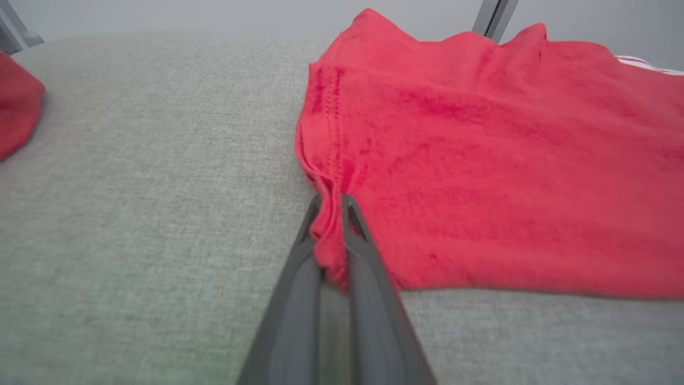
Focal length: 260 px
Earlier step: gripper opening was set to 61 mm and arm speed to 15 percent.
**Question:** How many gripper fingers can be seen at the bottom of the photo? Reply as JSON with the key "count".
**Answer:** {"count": 2}

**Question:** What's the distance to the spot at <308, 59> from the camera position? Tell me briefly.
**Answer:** About 8.1 in.

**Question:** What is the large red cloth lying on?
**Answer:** It is lying on a grey fabric-covered surface.

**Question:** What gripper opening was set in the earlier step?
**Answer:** The gripper opening was set to 61 mm.

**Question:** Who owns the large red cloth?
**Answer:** Can't tell from the photo.

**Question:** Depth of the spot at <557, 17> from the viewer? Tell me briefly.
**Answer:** Depth: 18.9 in.

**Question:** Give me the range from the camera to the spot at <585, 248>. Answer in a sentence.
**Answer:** The spot at <585, 248> sits about 3.7 in away.

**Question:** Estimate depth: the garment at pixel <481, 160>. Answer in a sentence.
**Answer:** It's 4.7 in away.

